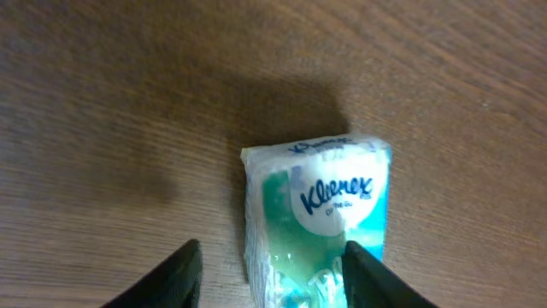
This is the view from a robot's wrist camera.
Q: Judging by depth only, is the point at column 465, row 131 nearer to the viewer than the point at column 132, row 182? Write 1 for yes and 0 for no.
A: 0
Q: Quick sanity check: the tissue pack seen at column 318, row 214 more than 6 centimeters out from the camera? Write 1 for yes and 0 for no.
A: 1
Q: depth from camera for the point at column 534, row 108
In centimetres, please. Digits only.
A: 15.4
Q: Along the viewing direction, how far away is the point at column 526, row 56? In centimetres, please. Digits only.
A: 14.4
